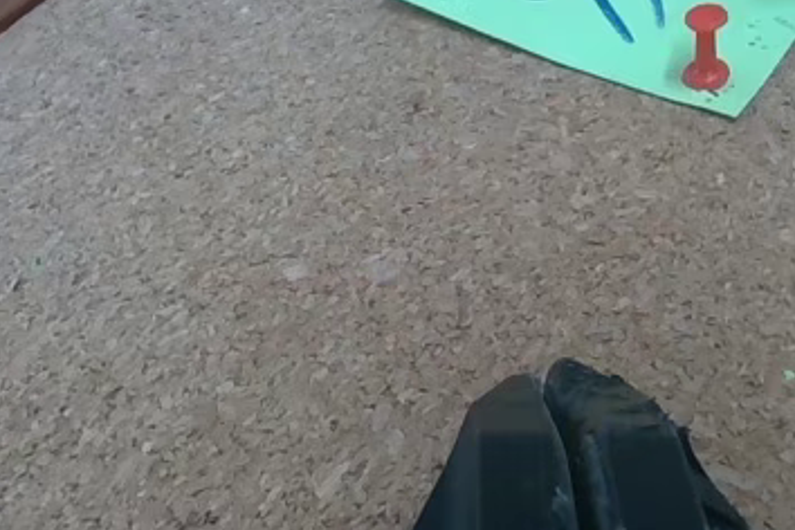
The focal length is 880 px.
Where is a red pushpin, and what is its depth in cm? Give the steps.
Pixel: (708, 72)
Edge pixels: (706, 5), (706, 88)
Span in the image = 88 - 5 = 83 px
Actual span ≈ 1.3 cm
Distance = focal length · actual span / span in the image = 880 · 1.3 / 83 = 13.8 cm
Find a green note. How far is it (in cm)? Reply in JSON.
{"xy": [623, 34], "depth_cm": 15.9}
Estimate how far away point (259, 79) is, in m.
0.16
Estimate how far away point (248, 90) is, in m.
0.16
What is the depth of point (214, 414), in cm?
11.1
